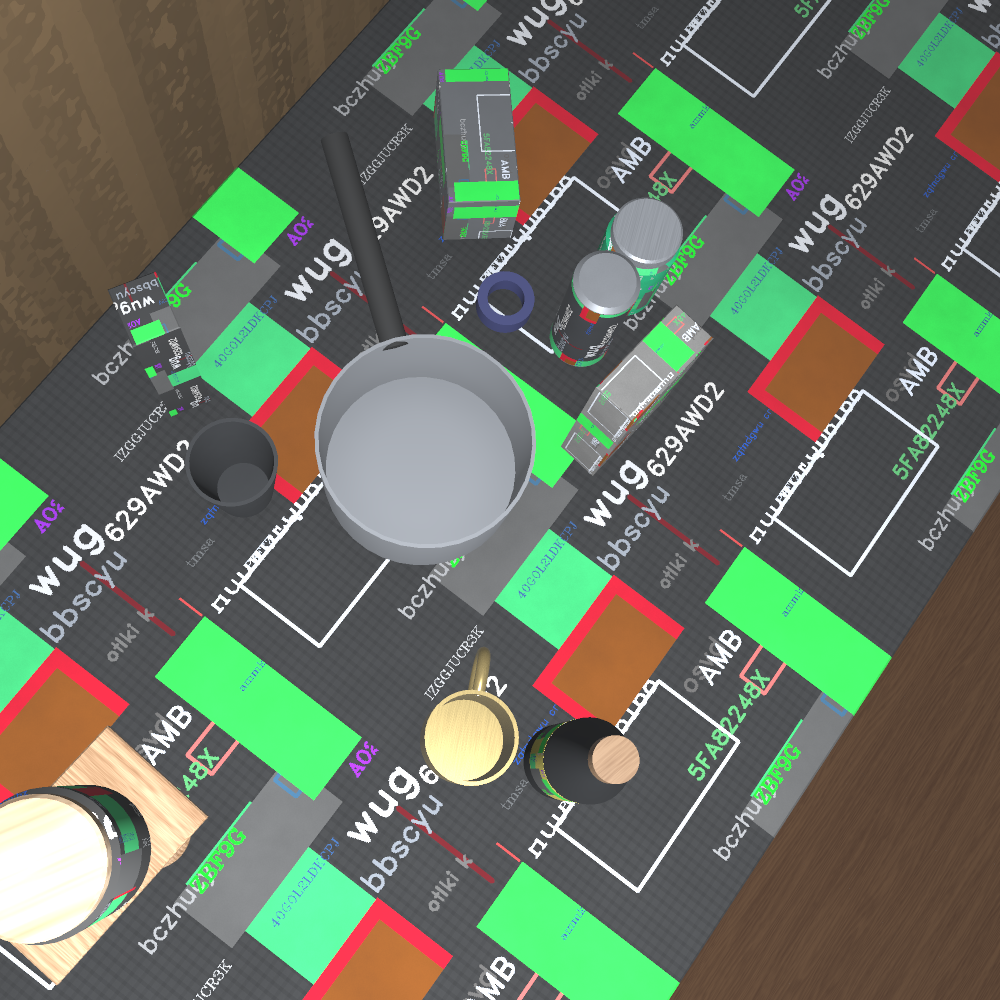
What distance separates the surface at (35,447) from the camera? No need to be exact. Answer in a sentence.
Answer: In this image, the depth of the surface at (35,447) is roughly 100 centimeters.
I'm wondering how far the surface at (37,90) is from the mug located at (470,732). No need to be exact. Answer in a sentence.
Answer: The Euclidean distance from the mug located at (470,732) to the surface at (37,90) measures 78 centimeters.
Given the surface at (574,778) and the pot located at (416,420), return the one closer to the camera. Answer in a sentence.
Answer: Comparing how far the surface at (574,778) and the pot located at (416,420) are from the camera, the nearer is the surface at (574,778).
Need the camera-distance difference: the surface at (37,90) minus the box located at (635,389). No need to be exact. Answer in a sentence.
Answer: The range offset of the surface at (37,90) beyond the box located at (635,389) is 34 centimeters.
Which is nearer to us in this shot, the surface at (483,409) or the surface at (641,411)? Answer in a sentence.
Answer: Looking at the surface at (483,409) and the surface at (641,411), what sits nearer the lens is the surface at (641,411).
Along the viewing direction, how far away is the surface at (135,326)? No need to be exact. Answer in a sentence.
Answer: The range from the camera to the surface at (135,326) is 85 centimeters.
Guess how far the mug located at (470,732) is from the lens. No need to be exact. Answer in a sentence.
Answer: From where the picture was taken, the mug located at (470,732) is about 99 centimeters away.
